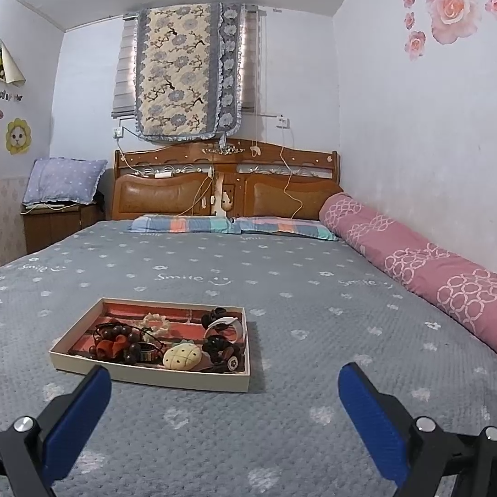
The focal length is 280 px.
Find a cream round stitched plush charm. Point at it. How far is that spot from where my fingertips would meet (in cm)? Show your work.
Where the fingertips would meet: pixel (226, 360), depth: about 12.9 cm
Cream round stitched plush charm: pixel (185, 355), depth: about 42.1 cm
Ahead = object depth - fingertip depth = 42.1 - 12.9 = 29.2 cm
Right of the fingertips: about -6.0 cm
Down from the fingertips: about 7.5 cm
Distance = sqrt(ahead^2 + right^2 + down^2) = sqrt(29.2^2 + (-6.0)^2 + 7.5^2) = 30.7 cm
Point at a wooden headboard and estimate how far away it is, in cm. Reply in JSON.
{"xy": [180, 177], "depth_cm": 202.3}
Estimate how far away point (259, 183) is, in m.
2.013
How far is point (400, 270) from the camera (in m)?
0.911
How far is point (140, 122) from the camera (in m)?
1.910
